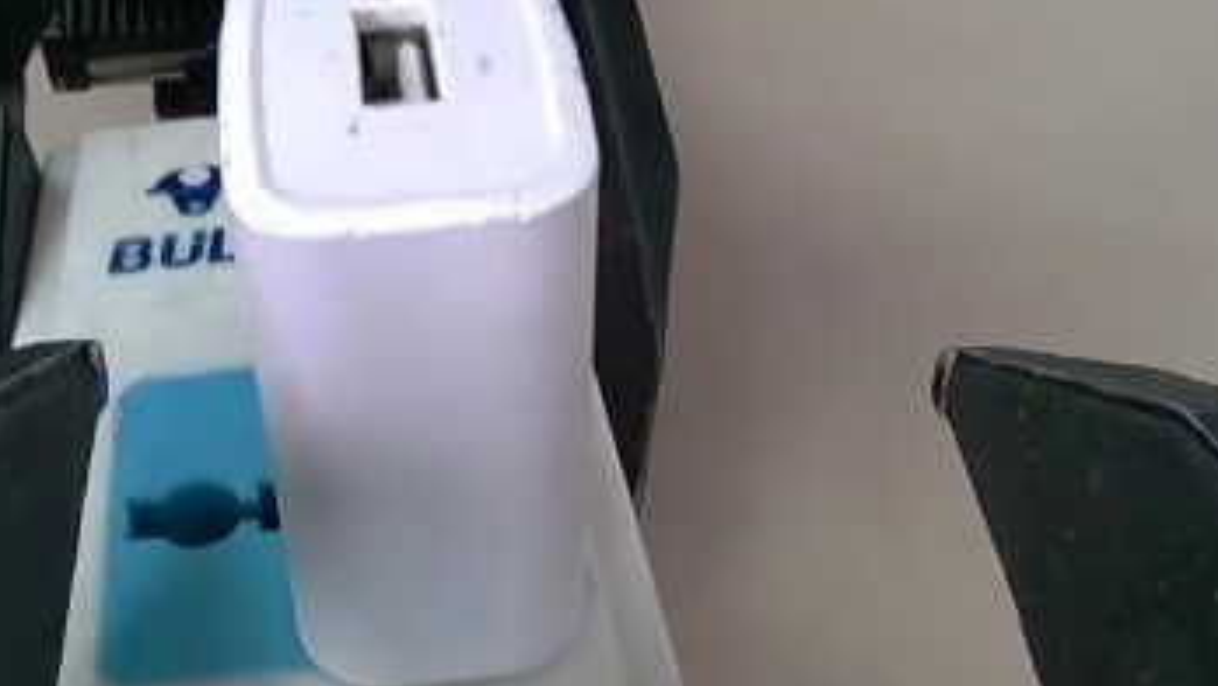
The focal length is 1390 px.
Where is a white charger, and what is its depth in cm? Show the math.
Position in the image: (411, 159)
Edges: (258, 321), (594, 273)
Apparent size = √((594 - 258)² + (321 - 273)²) = 339 px
True size ≈ 2.2 cm
Distance = focal length × true size / apparent size = 1390 × 2.2 / 339 = 9.0 cm
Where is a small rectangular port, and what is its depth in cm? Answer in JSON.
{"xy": [397, 33], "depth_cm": 10.4}
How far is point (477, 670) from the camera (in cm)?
10.3
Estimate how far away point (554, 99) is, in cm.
9.3
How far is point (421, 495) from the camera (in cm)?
9.5
